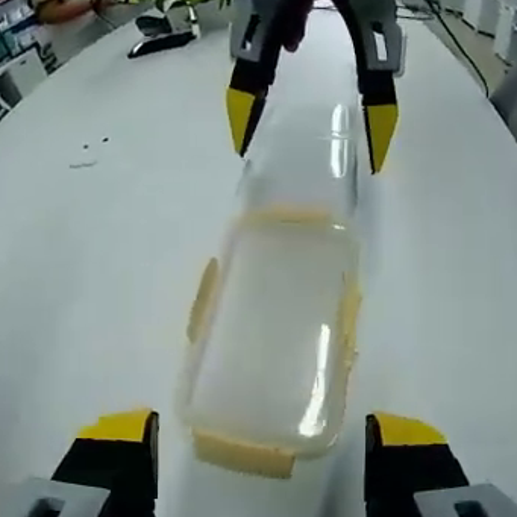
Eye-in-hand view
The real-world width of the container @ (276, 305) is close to 4.4 inches.
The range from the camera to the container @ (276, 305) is 9.2 inches.
